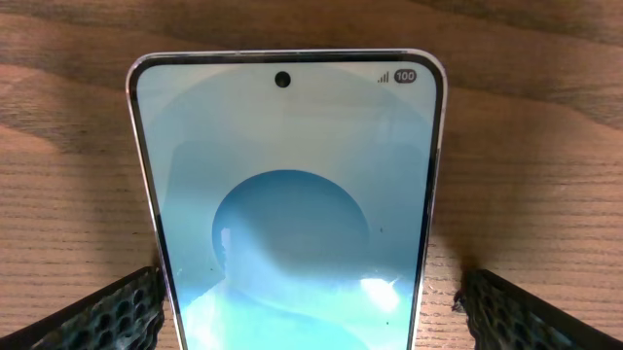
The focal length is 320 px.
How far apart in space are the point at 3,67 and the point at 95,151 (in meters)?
0.026

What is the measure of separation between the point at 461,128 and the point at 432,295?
51mm

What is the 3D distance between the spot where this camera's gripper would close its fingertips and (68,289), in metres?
0.074

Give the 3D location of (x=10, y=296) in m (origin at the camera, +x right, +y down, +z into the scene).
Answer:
(-0.093, 0.037, 0.096)

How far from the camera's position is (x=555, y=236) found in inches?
3.51

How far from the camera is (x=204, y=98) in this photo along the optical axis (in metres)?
0.070

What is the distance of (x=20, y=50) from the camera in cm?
7.2

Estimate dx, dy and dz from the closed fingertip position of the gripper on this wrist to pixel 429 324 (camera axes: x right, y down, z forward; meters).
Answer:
(0.038, 0.014, 0.005)

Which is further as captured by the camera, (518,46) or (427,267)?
(427,267)

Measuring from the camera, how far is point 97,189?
8.4 centimetres

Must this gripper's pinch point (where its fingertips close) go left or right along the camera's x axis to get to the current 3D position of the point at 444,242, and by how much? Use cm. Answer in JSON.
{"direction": "right", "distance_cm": 3.8}

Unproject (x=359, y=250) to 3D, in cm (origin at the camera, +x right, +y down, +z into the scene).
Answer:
(1.2, 2.0, 8.3)

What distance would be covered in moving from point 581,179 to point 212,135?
0.096 metres

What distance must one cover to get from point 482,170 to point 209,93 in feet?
0.231

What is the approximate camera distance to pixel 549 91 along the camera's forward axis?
0.248 feet

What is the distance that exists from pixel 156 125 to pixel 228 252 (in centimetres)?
3.6

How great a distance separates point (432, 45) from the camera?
0.237 ft

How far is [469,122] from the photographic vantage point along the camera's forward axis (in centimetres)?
7.8

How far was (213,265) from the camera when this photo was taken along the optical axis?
0.085 metres

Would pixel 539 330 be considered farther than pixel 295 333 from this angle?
No

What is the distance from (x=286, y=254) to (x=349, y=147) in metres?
0.033

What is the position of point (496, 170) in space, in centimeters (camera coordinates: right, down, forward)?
(4.8, -0.1, 8.2)

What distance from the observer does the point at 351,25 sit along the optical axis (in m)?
0.071
